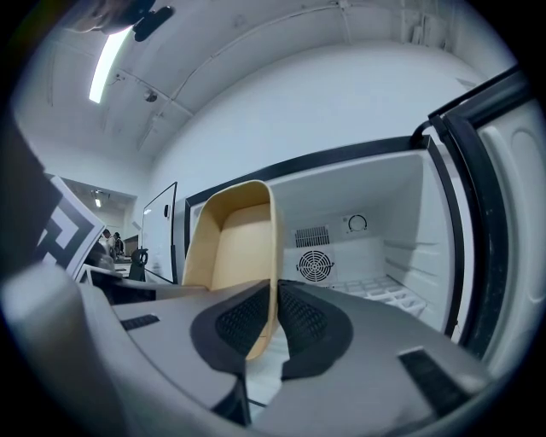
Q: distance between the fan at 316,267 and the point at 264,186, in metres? 0.268 metres
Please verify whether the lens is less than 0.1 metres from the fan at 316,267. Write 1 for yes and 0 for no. 0
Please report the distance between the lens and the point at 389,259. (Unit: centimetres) 22.3 centimetres
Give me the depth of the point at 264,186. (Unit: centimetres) 13.7 centimetres
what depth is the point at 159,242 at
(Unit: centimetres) 104.7 centimetres
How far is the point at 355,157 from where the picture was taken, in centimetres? 12.2 centimetres
